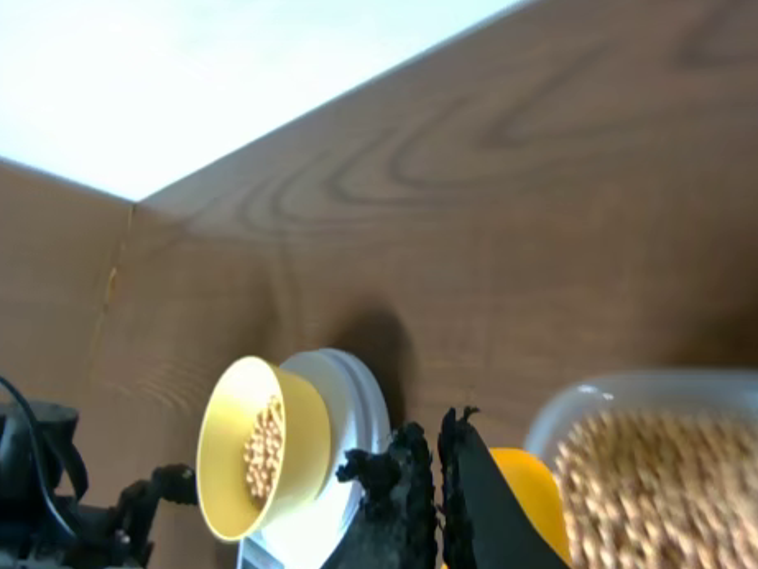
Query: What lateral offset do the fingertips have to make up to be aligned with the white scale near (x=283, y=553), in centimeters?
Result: 10.3cm left
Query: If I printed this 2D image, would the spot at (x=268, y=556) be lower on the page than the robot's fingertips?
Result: yes
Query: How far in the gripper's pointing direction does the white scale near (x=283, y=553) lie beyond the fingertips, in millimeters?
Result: about 203mm
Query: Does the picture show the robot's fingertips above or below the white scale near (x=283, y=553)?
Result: above
